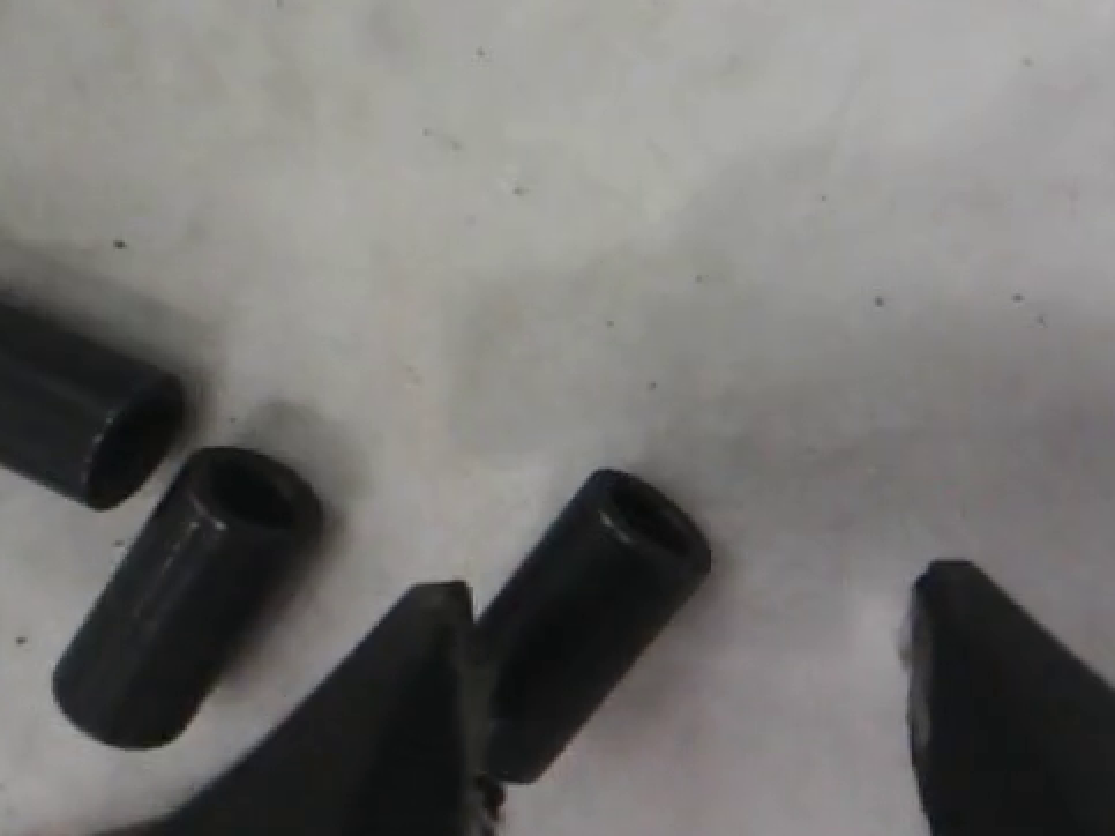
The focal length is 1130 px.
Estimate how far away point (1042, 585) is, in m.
0.135
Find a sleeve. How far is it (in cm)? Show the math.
Location: (594, 608)
Endpoints: (511, 580), (625, 675)
Apparent size = √((625 - 511)² + (675 - 580)²) = 148 px
Actual size ≈ 1.7 cm
Depth = focal length · actual size / apparent size = 1130 · 1.7 / 148 = 13.0 cm
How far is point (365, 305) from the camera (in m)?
0.140
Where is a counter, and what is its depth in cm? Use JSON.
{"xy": [859, 112], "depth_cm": 12.9}
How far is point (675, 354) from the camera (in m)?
0.136
